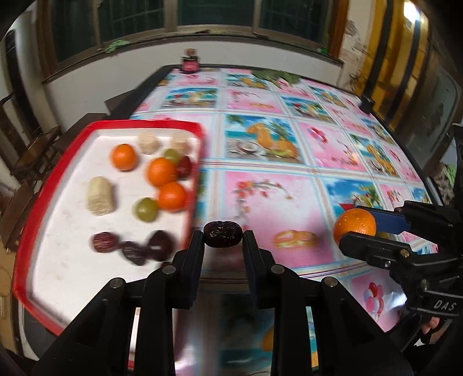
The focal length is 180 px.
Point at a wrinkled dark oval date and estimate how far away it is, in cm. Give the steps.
Pixel: (220, 234)
Opposite edges: (223, 221), (223, 247)
Apparent size = 247 - 221 = 26 px
Actual size: about 1.8 cm
Depth = focal length * actual size / apparent size = 180 * 1.8 / 26 = 12.5 cm
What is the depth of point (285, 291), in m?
0.063
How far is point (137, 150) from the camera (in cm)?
24.1
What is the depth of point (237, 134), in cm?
28.7
